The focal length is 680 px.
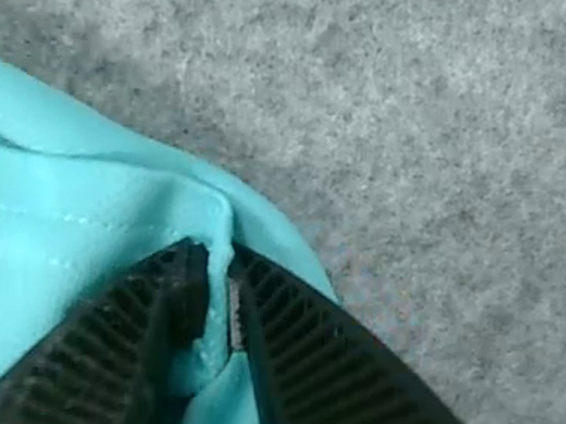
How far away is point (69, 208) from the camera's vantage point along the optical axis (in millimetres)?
120

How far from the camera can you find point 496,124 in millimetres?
134

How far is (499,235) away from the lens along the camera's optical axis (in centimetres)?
13.8

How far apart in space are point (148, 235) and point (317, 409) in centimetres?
5.0

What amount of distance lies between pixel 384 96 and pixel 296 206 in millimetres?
27

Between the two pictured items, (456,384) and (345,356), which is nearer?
(345,356)

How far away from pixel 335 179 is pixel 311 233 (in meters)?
0.012

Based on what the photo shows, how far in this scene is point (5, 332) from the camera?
12.1 centimetres

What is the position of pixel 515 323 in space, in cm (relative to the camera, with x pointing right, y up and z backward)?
(4.7, -2.2, -14.1)

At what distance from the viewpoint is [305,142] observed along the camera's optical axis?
13.1 centimetres

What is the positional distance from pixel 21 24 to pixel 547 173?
0.105 meters

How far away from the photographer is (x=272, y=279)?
0.373 feet

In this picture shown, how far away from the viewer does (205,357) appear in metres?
0.123

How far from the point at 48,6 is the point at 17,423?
75 mm

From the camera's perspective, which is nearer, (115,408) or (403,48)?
(115,408)

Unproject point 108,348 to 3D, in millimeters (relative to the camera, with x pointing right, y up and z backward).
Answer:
(-25, -19, -97)

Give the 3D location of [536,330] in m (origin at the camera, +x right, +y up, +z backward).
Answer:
(0.051, -0.024, -0.141)

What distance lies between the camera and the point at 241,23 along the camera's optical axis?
126 mm

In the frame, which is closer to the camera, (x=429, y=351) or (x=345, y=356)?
(x=345, y=356)

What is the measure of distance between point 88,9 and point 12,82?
22 mm

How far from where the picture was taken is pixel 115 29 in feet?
0.408
